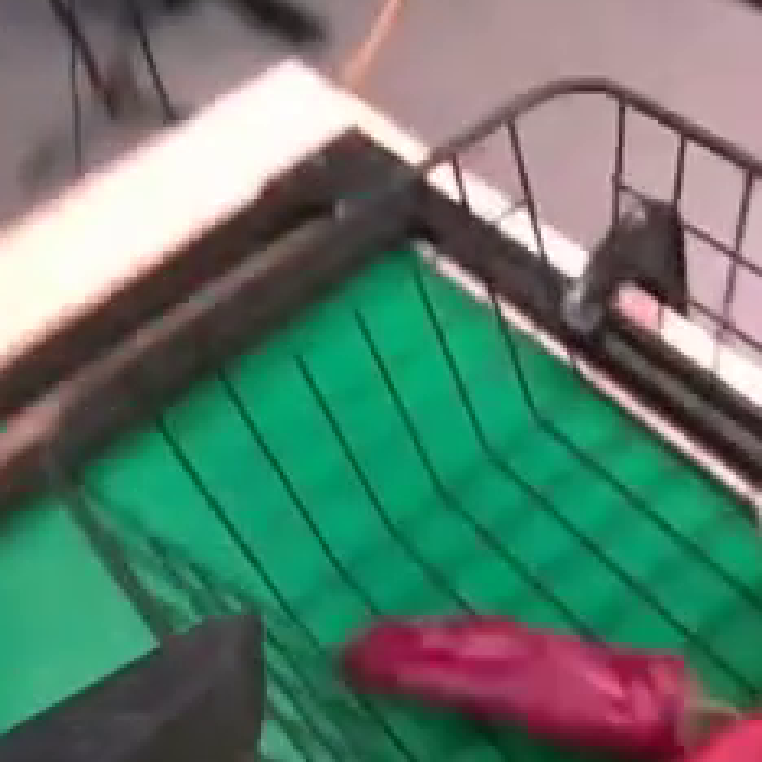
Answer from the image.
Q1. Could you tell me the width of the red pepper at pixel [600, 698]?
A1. 1.2 in

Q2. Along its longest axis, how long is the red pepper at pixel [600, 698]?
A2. 4.8 in

